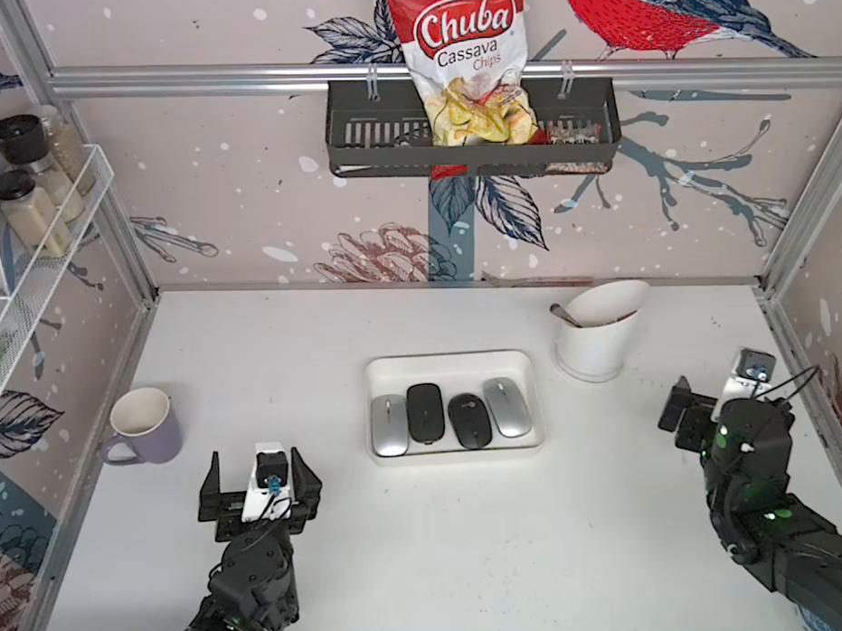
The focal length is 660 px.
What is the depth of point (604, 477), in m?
1.037
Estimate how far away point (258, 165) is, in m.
1.088
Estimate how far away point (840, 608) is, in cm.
53.8
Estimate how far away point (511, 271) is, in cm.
124.9
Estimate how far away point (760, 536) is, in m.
0.612
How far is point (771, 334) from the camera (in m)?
1.174
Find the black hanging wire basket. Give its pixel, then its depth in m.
(376, 128), 0.950 m
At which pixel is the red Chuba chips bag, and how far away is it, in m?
(475, 92), 0.867 m
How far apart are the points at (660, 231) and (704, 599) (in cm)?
66.4
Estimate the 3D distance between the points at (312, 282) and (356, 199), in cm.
20.6
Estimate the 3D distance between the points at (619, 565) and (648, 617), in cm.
7.1
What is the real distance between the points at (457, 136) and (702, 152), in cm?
47.6
